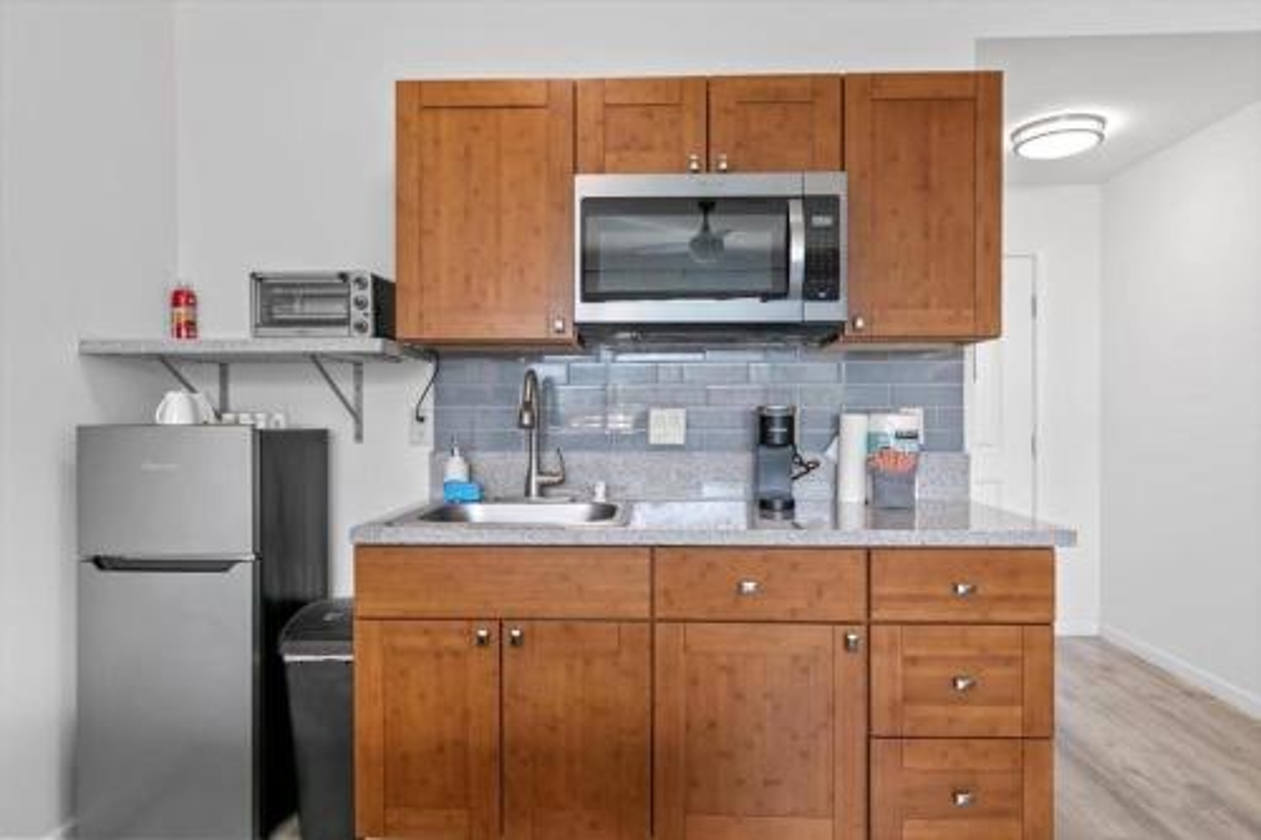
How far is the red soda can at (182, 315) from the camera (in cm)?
246.1
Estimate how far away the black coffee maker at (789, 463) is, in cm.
237.3
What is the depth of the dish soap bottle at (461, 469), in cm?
246.7
